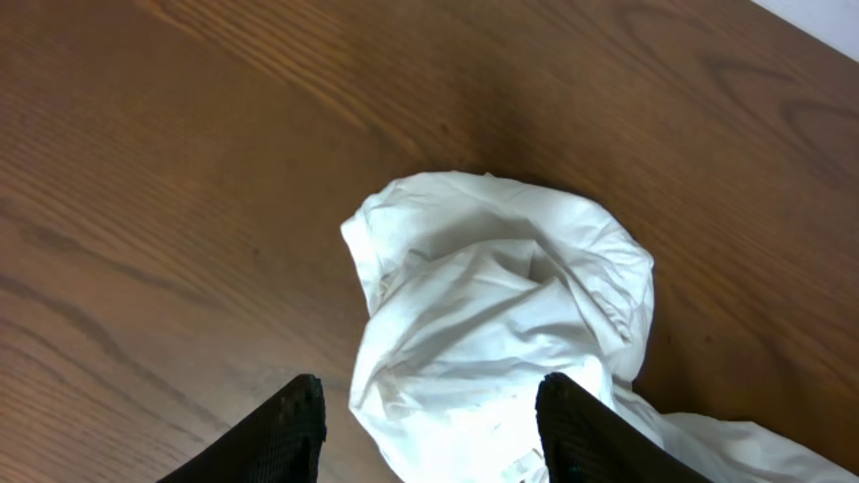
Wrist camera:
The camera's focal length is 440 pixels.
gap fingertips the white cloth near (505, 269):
7.1 in
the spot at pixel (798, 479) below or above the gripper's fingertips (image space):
below
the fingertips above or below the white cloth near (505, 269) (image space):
below
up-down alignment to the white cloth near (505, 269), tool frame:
down by 2.4 in
